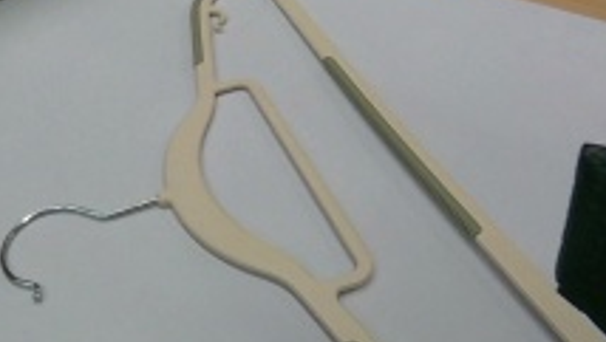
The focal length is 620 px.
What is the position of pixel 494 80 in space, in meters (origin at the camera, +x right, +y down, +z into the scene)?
(0.105, -0.052, 0.360)

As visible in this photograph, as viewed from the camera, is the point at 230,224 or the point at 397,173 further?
the point at 397,173

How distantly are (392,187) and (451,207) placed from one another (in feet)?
0.09

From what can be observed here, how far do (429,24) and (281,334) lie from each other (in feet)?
0.80

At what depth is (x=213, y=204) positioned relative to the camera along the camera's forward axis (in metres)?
0.29

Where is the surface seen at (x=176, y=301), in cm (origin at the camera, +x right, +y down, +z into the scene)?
(-5.2, 5.3, 25.0)

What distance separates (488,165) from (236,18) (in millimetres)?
198

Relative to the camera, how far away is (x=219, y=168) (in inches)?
12.10

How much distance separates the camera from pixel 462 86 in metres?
0.36

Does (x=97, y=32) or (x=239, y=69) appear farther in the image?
(x=97, y=32)

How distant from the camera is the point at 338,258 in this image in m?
0.27

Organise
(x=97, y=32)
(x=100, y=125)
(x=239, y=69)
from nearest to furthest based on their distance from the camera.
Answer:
(x=100, y=125)
(x=239, y=69)
(x=97, y=32)

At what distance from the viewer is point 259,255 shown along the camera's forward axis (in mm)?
266

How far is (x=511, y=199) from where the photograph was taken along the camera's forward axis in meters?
0.29

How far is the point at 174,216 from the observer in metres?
0.28

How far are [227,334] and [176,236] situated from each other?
56 millimetres

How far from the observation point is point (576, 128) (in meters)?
0.33
